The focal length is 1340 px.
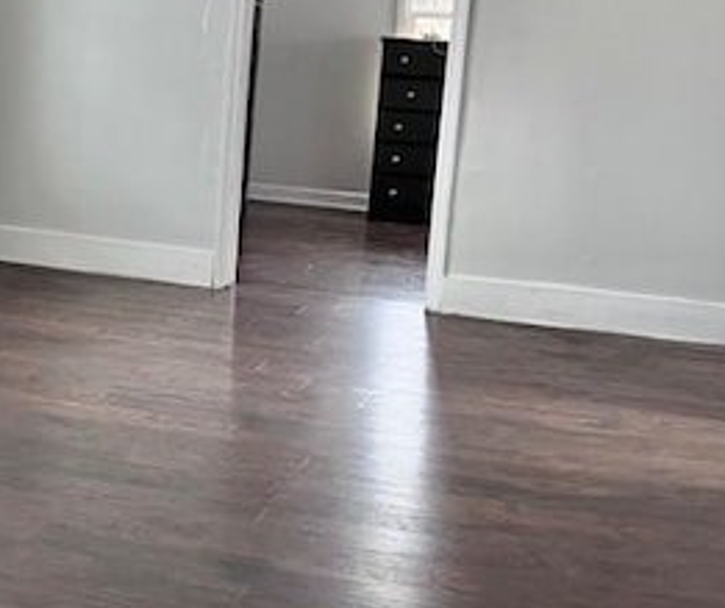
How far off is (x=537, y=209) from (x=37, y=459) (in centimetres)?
258

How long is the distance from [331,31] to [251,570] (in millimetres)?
5657

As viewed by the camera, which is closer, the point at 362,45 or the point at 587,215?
the point at 587,215

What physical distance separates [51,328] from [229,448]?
1379 mm

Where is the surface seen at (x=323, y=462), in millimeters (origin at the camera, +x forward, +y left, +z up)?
(3716, 112, -430)

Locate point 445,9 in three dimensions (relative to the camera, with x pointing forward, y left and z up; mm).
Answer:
(8117, -491, 1768)

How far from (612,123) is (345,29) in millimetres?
3190

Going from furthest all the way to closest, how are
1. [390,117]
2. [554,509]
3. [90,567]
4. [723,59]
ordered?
[390,117] > [723,59] > [554,509] > [90,567]

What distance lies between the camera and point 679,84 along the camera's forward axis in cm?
524

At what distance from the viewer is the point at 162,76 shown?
5654 millimetres

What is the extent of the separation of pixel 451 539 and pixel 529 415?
3.60 feet

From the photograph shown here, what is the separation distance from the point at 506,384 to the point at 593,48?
146 cm

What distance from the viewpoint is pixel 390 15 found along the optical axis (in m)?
8.11

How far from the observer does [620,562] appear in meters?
3.24

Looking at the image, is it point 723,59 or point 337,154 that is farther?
point 337,154

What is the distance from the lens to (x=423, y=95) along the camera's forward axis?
25.5ft

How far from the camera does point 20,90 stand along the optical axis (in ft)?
19.0

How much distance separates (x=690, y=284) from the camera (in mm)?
5379

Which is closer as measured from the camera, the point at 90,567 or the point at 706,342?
the point at 90,567

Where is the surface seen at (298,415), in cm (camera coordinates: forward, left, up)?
(410, 20, -34)

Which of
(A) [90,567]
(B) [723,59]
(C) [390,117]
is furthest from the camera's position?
(C) [390,117]

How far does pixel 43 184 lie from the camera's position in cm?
586

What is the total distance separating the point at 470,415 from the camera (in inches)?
167
